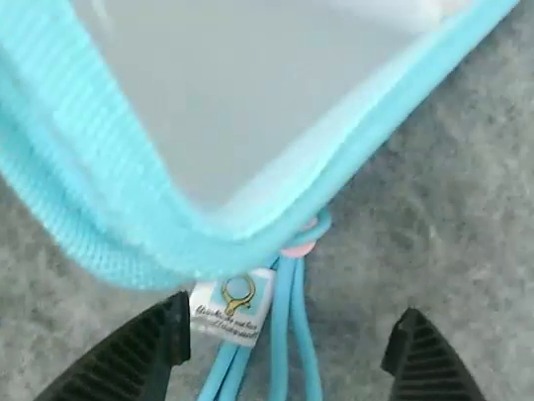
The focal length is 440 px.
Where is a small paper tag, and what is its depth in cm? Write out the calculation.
Pixel: (229, 309)
Endpoints: (195, 287), (267, 311)
Size in the image = √((267 − 195)² + (311 − 287)²) = 76 px
Physical size ≈ 2.9 cm
Distance from the camera = focal length × physical size ÷ size in the image = 440 × 2.9 ÷ 76 = 16.8 cm
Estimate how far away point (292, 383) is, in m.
0.175
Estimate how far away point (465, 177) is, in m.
0.187
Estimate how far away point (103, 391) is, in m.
0.093
